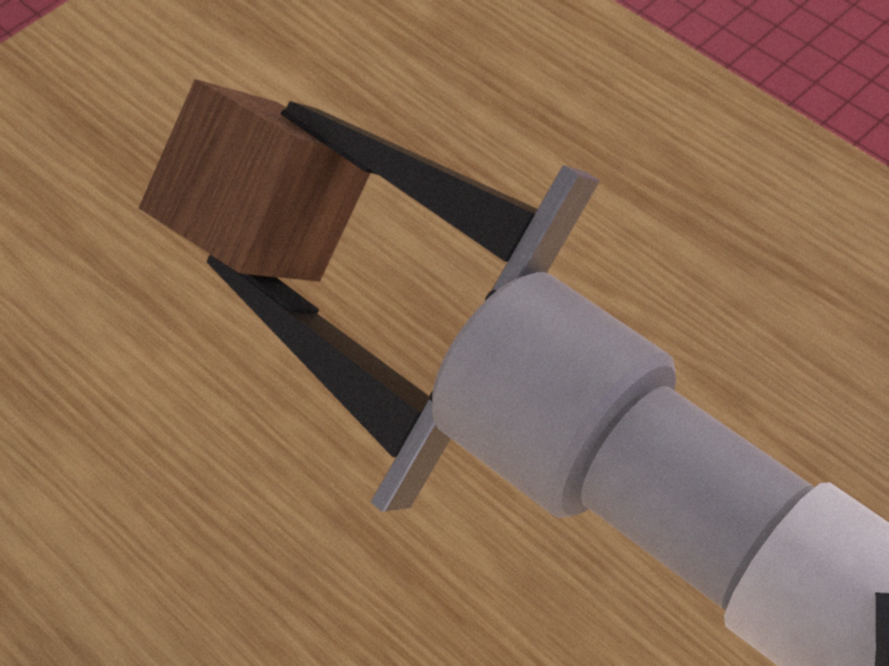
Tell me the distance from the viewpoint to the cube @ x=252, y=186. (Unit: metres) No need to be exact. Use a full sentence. The image puts the cube @ x=252, y=186 at a depth of 0.50 m.
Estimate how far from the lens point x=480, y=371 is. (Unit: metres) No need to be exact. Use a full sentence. The estimated depth of point x=480, y=371 from the camera is 0.46 m.
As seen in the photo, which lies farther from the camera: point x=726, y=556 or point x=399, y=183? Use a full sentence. Of the two, point x=726, y=556 and point x=399, y=183, the farther is point x=399, y=183.
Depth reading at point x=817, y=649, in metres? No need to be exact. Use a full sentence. Point x=817, y=649 sits 0.41 m from the camera.
